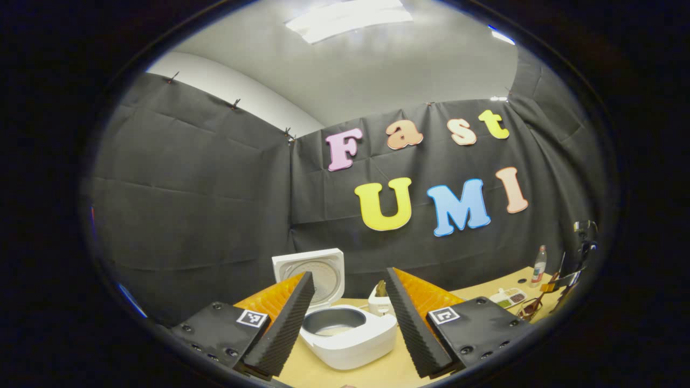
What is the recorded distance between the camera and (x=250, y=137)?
106.0 centimetres

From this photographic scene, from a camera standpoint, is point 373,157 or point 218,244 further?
point 373,157

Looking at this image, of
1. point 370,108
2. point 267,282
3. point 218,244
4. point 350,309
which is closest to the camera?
point 350,309

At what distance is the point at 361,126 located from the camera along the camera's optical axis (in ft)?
4.01

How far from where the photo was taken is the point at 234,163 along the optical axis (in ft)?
2.94

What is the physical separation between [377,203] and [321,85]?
2.38 meters

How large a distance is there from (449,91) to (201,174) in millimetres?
3454

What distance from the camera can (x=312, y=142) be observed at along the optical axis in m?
1.36

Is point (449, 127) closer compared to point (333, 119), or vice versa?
point (449, 127)

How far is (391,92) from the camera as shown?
2.36 m

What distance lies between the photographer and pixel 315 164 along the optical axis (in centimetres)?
128.4

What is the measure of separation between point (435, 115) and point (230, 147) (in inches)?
56.70

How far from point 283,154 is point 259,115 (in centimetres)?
97.7

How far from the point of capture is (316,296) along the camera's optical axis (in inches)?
19.85

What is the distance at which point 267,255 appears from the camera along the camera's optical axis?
3.169 ft

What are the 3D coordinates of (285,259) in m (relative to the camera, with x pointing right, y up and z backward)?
(-0.184, -0.223, -0.470)

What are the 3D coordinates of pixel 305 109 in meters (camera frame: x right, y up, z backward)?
(-0.741, 1.797, -2.757)

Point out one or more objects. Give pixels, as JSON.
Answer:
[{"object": "rice cooker", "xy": [347, 334]}]
